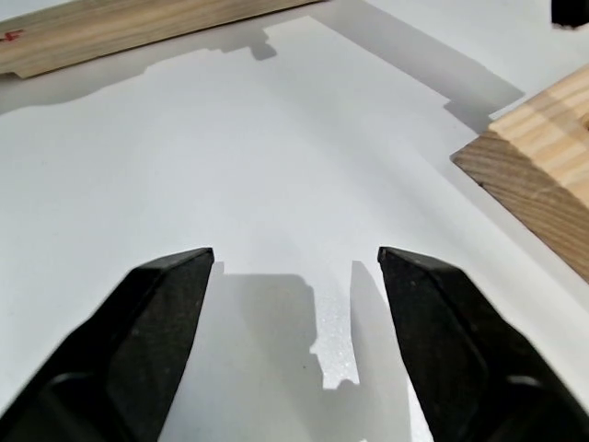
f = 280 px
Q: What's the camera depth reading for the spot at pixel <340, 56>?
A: about 19.5 cm
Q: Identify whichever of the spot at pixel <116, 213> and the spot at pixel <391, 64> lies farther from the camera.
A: the spot at pixel <391, 64>
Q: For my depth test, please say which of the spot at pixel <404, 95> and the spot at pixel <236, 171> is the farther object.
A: the spot at pixel <404, 95>
